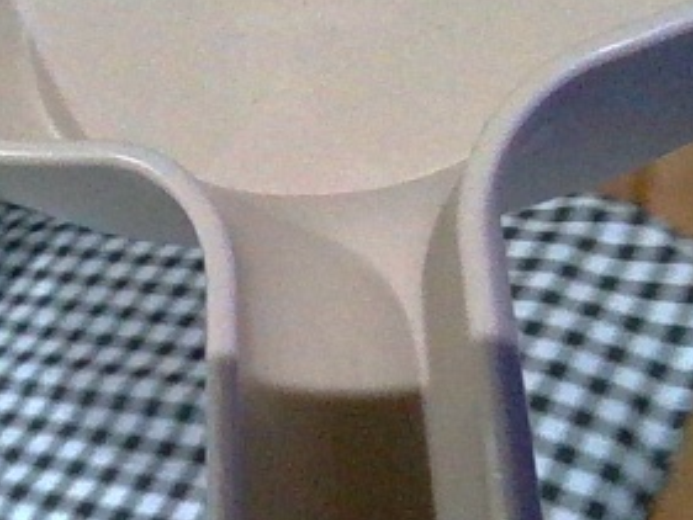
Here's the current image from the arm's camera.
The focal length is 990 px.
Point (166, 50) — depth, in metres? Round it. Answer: 0.20 m
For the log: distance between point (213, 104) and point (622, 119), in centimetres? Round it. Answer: 10 cm
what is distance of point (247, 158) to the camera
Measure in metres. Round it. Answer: 0.19 m
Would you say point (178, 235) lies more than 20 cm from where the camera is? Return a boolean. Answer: false
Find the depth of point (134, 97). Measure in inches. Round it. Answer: 8 in
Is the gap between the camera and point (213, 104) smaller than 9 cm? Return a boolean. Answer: false
